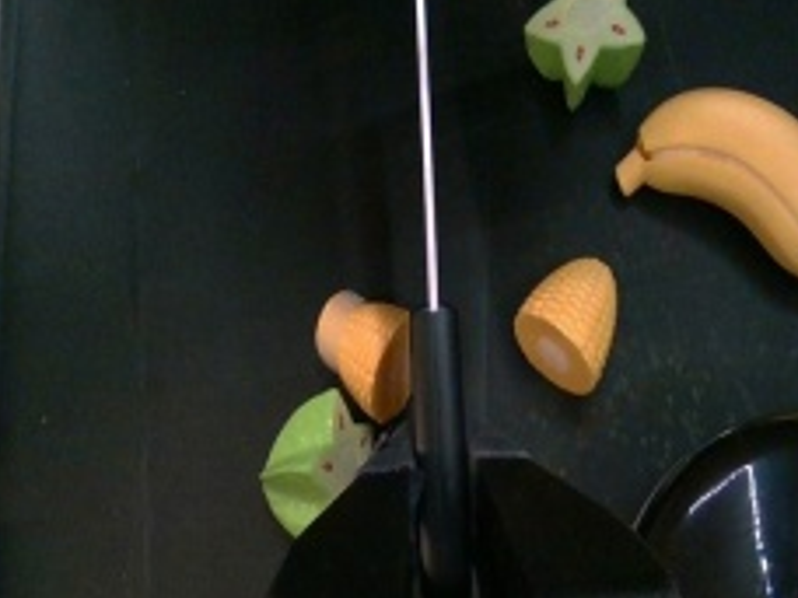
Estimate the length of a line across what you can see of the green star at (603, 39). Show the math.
Actual size ≈ 4.5 cm
Edges: (543, 6), (638, 59)
Size in the image = √((638 − 543)² + (59 − 6)²) = 109 px
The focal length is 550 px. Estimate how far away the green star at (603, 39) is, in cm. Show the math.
Depth = focal length × actual size / size in the image = 550 × 4.5 / 109 = 22.7 cm
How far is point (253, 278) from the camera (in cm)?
27.7
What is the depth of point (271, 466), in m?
0.236
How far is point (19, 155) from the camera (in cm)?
32.3
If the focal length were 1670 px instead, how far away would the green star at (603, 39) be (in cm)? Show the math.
Depth = focal length × actual size / size in the image = 1670 × 4.5 / 109 = 68.9 cm
